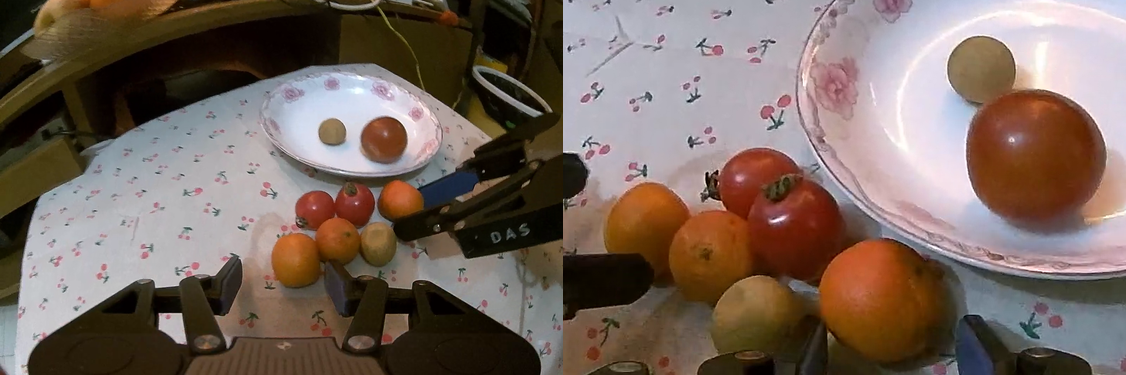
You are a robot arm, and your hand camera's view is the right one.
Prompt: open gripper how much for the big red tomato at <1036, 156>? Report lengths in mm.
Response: about 44 millimeters

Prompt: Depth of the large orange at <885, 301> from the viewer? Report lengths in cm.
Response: about 15 centimeters

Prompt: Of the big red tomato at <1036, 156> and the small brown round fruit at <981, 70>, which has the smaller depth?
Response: the big red tomato

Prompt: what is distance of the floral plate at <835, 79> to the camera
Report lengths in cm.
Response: about 21 centimeters

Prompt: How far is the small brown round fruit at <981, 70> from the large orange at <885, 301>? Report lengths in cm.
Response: about 10 centimeters

